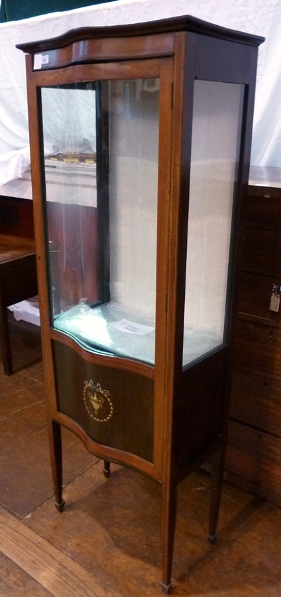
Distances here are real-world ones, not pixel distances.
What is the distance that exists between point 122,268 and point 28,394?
3.39 feet

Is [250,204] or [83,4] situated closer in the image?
[250,204]

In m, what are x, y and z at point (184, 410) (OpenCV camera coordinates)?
(0.10, 0.26, 1.15)

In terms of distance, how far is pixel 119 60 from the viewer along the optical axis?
92 centimetres

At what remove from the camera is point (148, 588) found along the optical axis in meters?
1.31

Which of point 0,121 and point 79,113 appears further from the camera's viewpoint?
point 0,121

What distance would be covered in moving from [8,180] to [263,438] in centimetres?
156

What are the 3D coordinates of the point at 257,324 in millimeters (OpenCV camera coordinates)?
(333, 73, 1417)

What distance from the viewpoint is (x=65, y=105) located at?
1.29 metres

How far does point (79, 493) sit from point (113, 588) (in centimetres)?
38

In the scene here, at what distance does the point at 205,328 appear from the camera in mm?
1254

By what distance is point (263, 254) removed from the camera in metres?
1.34

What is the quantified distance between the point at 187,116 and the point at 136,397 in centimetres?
63

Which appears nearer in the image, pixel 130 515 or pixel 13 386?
pixel 130 515

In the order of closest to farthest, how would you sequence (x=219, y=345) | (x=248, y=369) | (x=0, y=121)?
(x=219, y=345) < (x=248, y=369) < (x=0, y=121)

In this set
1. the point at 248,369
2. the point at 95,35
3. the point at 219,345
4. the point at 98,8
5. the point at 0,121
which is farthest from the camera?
the point at 0,121

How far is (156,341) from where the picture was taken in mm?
1064

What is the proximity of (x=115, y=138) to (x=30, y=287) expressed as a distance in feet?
3.92

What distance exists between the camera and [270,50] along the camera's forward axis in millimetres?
1467

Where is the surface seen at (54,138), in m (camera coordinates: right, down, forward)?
(-0.22, -0.41, 1.27)

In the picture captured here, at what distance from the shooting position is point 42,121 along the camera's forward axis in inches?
45.4

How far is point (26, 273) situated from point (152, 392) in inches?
54.8

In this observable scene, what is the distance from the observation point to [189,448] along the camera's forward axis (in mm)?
1216
